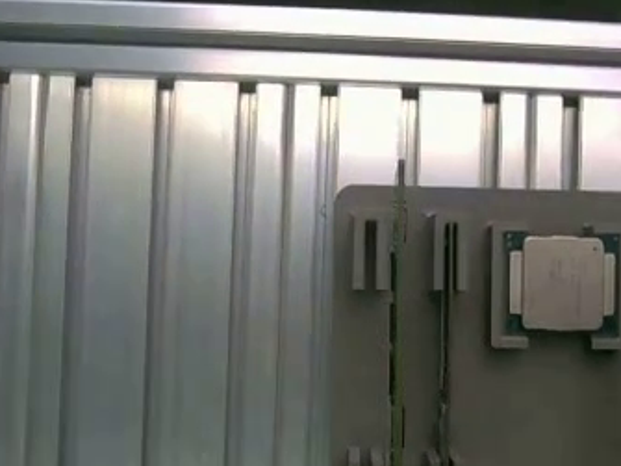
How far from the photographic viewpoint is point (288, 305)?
0.35 m

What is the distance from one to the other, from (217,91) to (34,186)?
0.10m

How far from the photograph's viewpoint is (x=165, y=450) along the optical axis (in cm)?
34.9

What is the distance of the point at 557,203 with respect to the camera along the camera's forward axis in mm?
344

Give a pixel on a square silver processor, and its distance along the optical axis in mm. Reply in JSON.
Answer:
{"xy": [562, 283], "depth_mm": 327}

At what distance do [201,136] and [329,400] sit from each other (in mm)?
141

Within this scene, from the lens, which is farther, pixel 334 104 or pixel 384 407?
pixel 334 104

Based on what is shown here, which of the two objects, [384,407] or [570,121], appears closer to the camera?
[384,407]

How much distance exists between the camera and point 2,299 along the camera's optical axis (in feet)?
1.17

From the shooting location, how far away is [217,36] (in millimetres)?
365

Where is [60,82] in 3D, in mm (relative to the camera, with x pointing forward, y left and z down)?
(365, 120, -72)

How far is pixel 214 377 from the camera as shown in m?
0.35

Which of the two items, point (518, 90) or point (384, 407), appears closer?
point (384, 407)

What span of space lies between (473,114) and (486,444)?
0.523 feet

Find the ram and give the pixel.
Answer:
[401,372]

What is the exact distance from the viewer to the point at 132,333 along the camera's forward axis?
1.160 ft

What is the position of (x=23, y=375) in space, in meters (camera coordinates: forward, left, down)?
(0.354, 0.136, 0.068)

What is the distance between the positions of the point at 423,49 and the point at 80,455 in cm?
25.7

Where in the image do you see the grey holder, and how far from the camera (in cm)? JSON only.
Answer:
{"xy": [547, 448], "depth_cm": 33.4}

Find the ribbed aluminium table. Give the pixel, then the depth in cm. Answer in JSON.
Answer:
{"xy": [138, 372], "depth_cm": 35.2}

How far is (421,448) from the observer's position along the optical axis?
0.34m
